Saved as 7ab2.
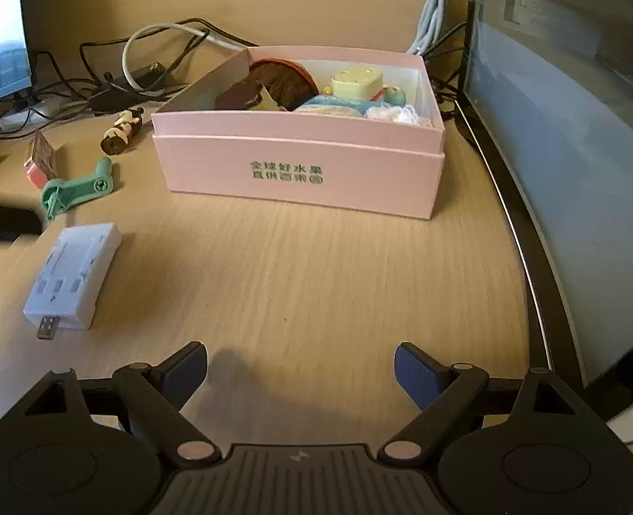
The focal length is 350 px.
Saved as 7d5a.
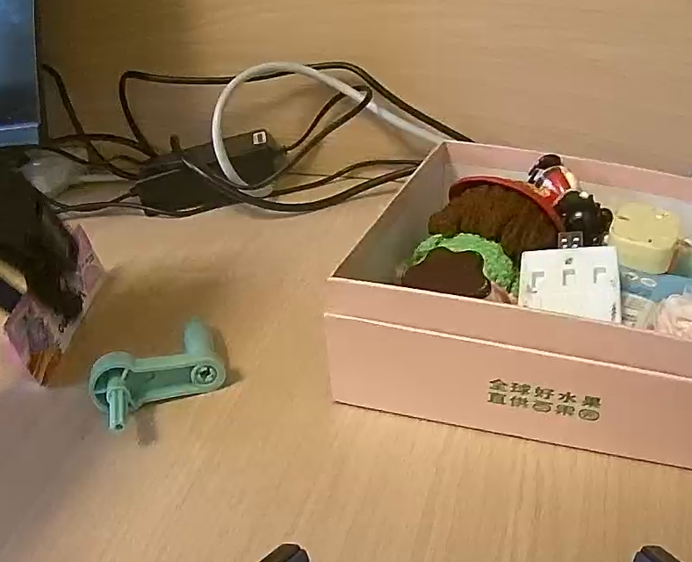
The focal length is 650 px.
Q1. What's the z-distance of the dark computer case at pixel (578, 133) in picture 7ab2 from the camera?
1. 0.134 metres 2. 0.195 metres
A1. 1

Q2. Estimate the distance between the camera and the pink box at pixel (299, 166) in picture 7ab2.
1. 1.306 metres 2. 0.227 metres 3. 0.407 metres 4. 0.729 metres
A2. 2

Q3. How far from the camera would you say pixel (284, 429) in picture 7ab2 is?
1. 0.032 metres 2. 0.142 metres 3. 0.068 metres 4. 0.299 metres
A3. 2

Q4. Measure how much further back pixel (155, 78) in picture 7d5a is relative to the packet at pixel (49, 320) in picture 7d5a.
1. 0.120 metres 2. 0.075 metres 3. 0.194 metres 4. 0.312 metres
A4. 3

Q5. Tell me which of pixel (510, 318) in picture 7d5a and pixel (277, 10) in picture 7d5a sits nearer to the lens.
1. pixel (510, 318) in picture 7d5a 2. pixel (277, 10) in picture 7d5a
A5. 1

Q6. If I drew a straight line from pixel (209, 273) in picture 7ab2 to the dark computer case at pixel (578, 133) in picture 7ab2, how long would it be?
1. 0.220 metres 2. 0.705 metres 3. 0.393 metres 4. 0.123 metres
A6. 1

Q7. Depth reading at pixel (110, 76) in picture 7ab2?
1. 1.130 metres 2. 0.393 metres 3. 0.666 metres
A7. 2

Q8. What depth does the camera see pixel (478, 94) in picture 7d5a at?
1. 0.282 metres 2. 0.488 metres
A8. 2

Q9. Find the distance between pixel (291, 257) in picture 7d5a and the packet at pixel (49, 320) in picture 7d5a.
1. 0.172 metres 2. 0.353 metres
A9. 1

